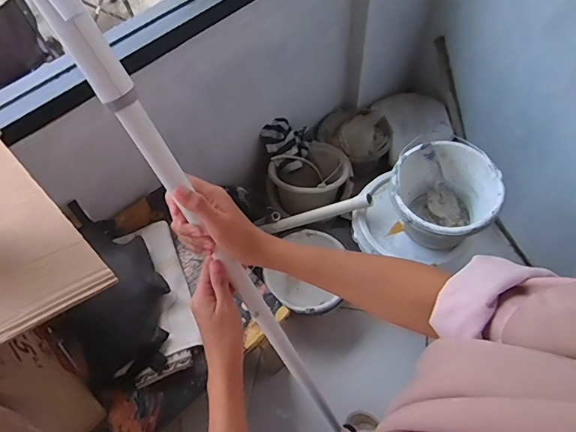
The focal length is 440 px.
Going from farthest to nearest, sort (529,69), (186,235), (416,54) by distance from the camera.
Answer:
(416,54) → (529,69) → (186,235)

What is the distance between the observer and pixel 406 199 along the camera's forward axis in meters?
1.161

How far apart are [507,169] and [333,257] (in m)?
1.159

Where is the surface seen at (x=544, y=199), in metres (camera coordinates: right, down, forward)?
(0.754, -0.050, 1.302)

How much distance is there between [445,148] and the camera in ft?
3.619

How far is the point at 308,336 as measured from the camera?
130.3 centimetres

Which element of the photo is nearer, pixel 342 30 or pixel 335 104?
pixel 342 30

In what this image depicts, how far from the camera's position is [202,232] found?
1.447 ft

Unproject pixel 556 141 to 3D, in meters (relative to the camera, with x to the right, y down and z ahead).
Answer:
(0.750, -0.209, 1.240)

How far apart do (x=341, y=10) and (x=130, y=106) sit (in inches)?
43.08

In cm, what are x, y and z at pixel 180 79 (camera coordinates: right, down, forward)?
(-27.7, -35.0, 114.0)

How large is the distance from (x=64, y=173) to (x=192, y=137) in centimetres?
34.1

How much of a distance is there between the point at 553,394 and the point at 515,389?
0.84 inches

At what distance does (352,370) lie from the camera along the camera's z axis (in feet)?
4.325

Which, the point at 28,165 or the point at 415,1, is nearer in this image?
the point at 28,165

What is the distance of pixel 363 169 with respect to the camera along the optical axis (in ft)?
5.072

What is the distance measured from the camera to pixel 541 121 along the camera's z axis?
126.4cm

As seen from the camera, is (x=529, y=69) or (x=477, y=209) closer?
(x=477, y=209)

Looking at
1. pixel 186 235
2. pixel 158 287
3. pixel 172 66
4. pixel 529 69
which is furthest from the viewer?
pixel 529 69

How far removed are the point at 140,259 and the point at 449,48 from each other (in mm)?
1166

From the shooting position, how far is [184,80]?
114.9 centimetres

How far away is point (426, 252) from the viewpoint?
1.157 metres

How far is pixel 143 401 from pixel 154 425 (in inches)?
2.06
